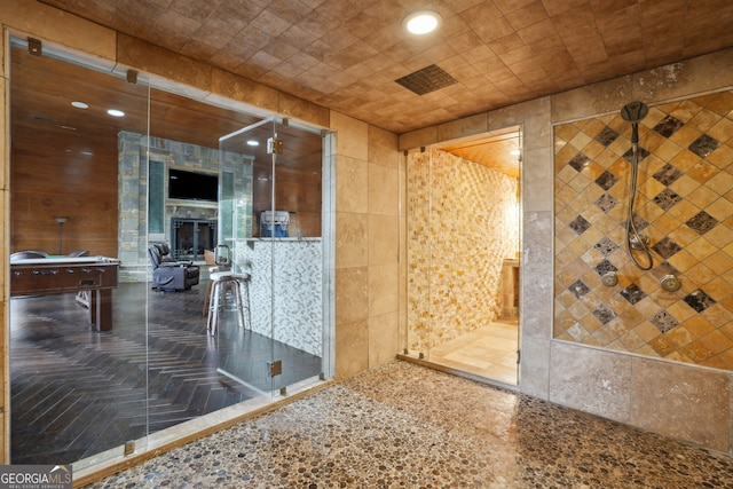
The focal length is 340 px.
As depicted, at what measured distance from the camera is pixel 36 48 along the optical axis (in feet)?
5.29

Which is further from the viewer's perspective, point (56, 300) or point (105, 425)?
point (105, 425)

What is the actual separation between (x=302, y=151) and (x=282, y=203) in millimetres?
470

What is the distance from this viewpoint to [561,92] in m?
2.50

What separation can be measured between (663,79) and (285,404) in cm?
332

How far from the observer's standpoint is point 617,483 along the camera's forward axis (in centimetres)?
169

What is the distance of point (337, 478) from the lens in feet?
5.62

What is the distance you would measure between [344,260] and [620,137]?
219cm

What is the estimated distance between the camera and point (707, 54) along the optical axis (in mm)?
1986

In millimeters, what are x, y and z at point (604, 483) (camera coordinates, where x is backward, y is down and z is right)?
(-1687, 1188, 1179)

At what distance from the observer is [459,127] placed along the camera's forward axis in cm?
305

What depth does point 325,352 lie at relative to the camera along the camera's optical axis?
9.57 ft

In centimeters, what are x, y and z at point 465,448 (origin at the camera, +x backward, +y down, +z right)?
(-196, 118, 57)

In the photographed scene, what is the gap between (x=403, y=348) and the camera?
349 centimetres

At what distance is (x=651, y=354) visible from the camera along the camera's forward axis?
2182 millimetres

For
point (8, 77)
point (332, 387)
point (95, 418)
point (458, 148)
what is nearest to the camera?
point (8, 77)

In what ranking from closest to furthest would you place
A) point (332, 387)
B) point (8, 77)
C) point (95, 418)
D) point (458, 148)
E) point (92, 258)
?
1. point (8, 77)
2. point (92, 258)
3. point (95, 418)
4. point (332, 387)
5. point (458, 148)

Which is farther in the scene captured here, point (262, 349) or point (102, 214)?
point (262, 349)

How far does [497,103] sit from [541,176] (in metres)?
0.68

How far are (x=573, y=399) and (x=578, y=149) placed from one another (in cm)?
180

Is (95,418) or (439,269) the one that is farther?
(439,269)

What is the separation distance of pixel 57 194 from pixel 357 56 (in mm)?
1779

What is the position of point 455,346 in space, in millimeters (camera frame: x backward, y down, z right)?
(-3811, 1143, 995)
